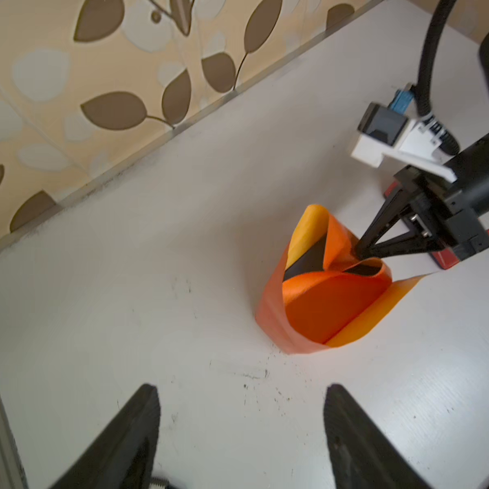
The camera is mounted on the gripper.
Q: Under 14 centimeters from my fingertips to the gift box near x=307, y=258? Reply YES or NO.
A: NO
